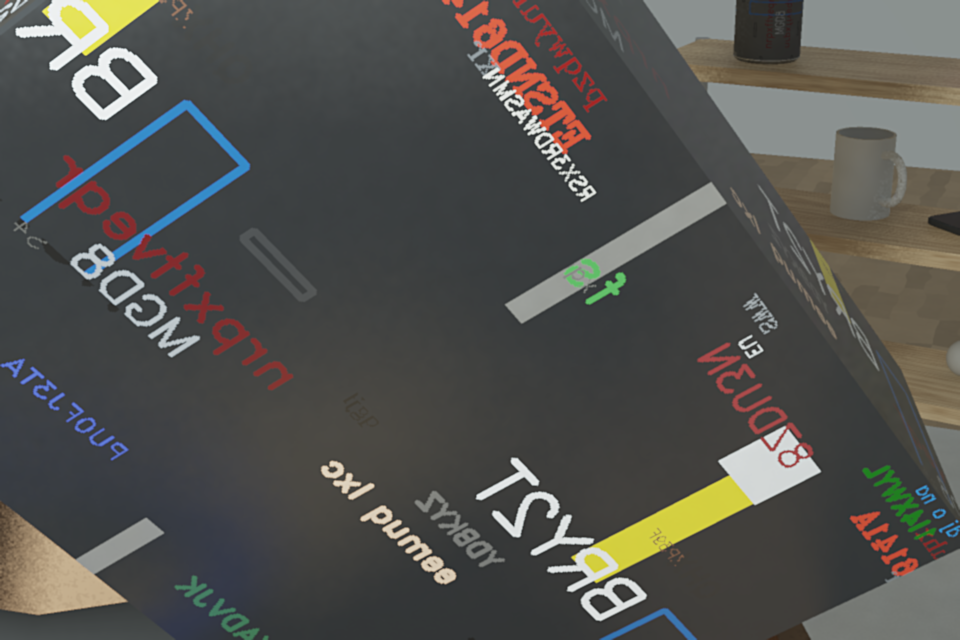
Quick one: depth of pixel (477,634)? 31.3 centimeters
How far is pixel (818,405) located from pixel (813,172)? 453.0 centimeters
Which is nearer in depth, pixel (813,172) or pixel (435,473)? pixel (435,473)
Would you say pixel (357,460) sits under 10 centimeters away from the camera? no
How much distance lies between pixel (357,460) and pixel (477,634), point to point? 5.5 centimeters
